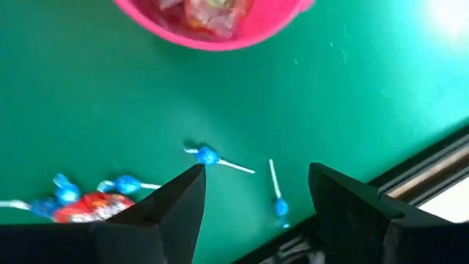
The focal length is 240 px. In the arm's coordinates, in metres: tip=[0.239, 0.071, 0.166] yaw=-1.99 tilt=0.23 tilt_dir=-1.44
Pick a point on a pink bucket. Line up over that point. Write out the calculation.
Pink bucket: pixel (219, 21)
Going straight down, the gripper lands at: (218, 112)
Error right in the picture ≈ -0.007 m
Error up in the picture ≈ 0.083 m
Picture right, in the arm's axes = (cos(yaw), sin(yaw)) = (cos(-1.99), sin(-1.99)) = (-0.407, -0.913)
Picture up, in the arm's axes = (-sin(yaw), cos(yaw)) = (0.913, -0.407)
Move = error right · picture right + error up · picture up = -0.007 · (-0.407, -0.913) + 0.083 · (0.913, -0.407) = (0.079, -0.027) m
Target = tip + move = (0.239, 0.071) + (0.079, -0.027) = (0.318, 0.044) m
Distance to move = √(0.079² + (-0.027)²) = 0.083 m
Lined up before moving (within 0.02 m)? 0.083 ≥ 0.02, so no
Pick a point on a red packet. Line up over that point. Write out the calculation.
Red packet: pixel (92, 207)
Going straight down, the gripper lands at: (218, 112)
Error right in the picture ≈ -0.143 m
Error up in the picture ≈ -0.098 m
Picture right, in the arm's axes = (cos(yaw), sin(yaw)) = (cos(-1.99), sin(-1.99)) = (-0.407, -0.913)
Picture up, in the arm's axes = (-sin(yaw), cos(yaw)) = (0.913, -0.407)
Move = error right · picture right + error up · picture up = -0.143 · (-0.407, -0.913) + (-0.098) · (0.913, -0.407) = (-0.031, 0.170) m
Target = tip + move = (0.239, 0.071) + (-0.031, 0.170) = (0.208, 0.241) m
Distance to move = √((-0.031)² + 0.170²) = 0.173 m
Lined up before moving (within 0.02 m)? 0.173 ≥ 0.02, so no
